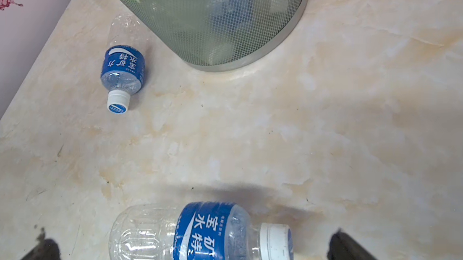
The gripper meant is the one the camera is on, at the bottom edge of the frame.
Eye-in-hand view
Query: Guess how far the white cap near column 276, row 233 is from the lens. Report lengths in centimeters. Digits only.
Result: 21.9
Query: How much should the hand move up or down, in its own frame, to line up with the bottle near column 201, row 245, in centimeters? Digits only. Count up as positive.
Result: -11.5
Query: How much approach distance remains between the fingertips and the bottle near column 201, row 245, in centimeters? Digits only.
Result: 8.4
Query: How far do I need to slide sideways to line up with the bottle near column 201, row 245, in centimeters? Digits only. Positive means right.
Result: +0.8
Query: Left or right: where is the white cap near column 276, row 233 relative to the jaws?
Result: right
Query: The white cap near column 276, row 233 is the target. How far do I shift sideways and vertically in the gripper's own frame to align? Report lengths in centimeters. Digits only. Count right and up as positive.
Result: [+6.7, -10.5]
